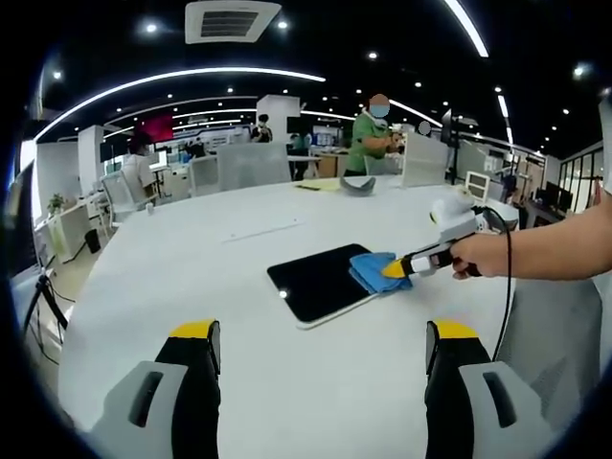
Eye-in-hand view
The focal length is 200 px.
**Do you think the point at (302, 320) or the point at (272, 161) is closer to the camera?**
The point at (302, 320).

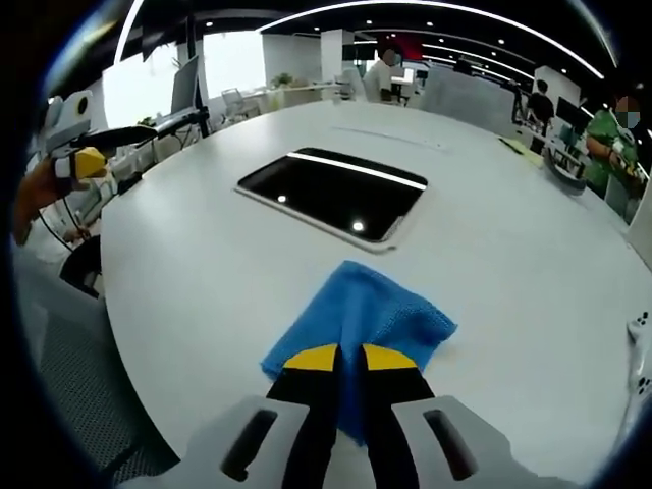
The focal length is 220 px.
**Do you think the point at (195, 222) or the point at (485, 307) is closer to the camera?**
The point at (485, 307).

